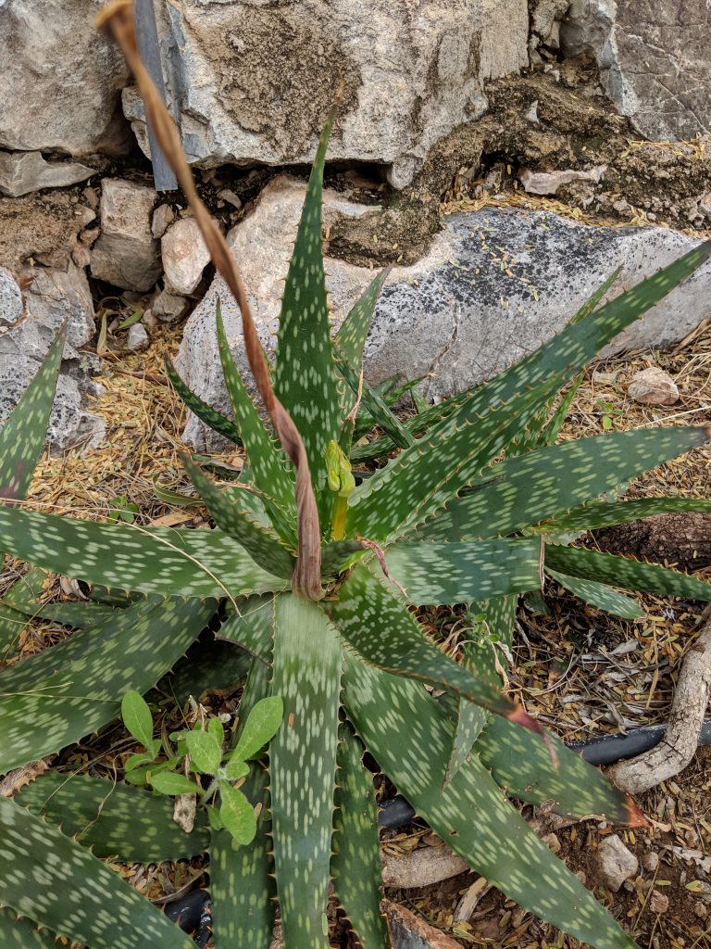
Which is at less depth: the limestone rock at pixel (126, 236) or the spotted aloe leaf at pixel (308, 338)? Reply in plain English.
Between the limestone rock at pixel (126, 236) and the spotted aloe leaf at pixel (308, 338), the lens is nearest to the spotted aloe leaf.
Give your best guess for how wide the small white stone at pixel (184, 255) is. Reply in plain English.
A gripper closing on the small white stone at pixel (184, 255) needs an opening of about 2.2 inches.
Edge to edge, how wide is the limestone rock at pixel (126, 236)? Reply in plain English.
The limestone rock at pixel (126, 236) is approximately 2.5 inches in width.
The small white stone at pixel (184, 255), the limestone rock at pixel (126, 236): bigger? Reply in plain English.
Comparing the small white stone at pixel (184, 255) with the limestone rock at pixel (126, 236) by longest dimension, the larger is the limestone rock.
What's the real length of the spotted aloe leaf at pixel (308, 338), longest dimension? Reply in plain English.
End to end, the spotted aloe leaf at pixel (308, 338) spans about 12.2 inches.
